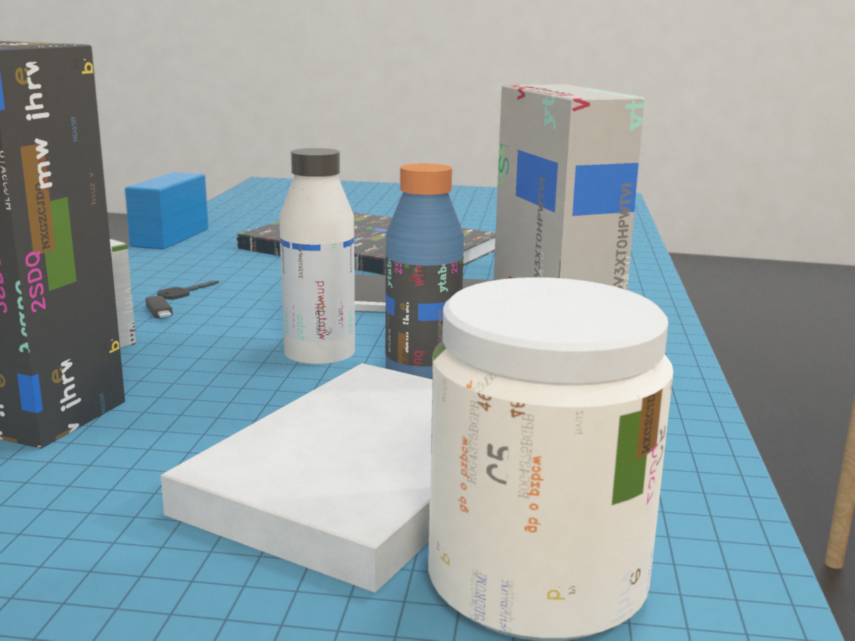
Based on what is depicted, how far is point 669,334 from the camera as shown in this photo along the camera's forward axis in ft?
2.161

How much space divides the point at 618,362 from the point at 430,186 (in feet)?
0.808

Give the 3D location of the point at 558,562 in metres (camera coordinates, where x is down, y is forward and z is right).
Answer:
(0.083, 0.319, 0.045)

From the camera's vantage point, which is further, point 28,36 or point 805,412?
point 28,36

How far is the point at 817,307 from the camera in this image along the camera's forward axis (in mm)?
2866

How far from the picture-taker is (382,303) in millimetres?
690

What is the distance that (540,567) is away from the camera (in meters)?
0.321

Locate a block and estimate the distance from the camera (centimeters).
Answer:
[166,210], 85.3 centimeters

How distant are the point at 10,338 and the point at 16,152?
0.092 meters

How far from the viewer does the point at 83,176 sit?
1.557ft

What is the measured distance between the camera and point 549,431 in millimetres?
304

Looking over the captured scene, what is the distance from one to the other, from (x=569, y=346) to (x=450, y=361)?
0.048 meters

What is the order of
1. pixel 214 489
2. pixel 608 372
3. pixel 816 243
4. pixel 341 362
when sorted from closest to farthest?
pixel 608 372 < pixel 214 489 < pixel 341 362 < pixel 816 243

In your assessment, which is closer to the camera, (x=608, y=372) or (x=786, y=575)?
(x=608, y=372)

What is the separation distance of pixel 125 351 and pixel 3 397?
13.8 centimetres

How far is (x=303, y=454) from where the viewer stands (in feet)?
1.402

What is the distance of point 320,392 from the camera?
1.625 feet

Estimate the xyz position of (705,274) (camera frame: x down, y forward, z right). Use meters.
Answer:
(-0.158, 3.200, 0.956)

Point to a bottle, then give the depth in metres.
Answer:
(317, 261), 0.571 metres
